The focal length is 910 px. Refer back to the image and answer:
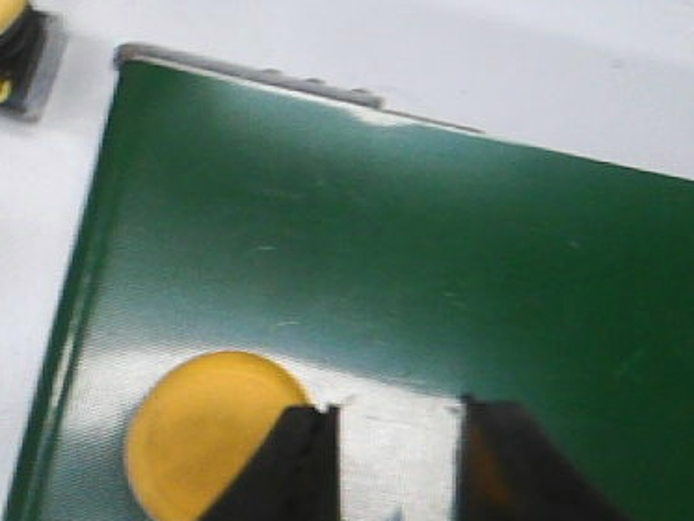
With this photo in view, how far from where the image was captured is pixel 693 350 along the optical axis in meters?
0.28

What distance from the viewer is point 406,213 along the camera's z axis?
273 mm

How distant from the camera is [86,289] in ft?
0.85

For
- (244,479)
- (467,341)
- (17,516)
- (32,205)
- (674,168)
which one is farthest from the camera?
(674,168)

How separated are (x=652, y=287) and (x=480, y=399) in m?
0.07

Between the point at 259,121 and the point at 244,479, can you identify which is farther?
the point at 259,121

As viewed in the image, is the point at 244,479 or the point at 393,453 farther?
the point at 393,453

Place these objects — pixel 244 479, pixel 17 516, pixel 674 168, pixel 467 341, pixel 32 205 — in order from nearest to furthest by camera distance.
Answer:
pixel 244 479
pixel 17 516
pixel 467 341
pixel 32 205
pixel 674 168

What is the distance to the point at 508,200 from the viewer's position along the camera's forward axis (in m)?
0.28

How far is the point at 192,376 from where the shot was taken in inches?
8.56

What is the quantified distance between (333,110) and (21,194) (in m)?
0.12

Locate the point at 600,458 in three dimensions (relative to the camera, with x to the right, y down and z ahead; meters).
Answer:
(0.075, 0.059, 0.268)

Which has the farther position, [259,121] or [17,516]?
[259,121]

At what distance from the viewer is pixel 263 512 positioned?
0.09 metres

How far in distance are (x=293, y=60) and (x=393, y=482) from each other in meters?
0.17

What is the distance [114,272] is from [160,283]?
0.01 metres

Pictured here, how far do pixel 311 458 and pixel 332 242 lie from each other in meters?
0.16

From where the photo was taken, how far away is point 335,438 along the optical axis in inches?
4.66

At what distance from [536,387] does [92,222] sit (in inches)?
5.42

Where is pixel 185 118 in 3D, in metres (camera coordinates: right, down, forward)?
(-0.047, -0.041, 0.268)

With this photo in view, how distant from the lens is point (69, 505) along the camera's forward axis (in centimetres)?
24.7

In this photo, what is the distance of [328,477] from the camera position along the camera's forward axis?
0.371ft

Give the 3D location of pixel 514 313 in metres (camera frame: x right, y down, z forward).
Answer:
(0.050, 0.016, 0.272)
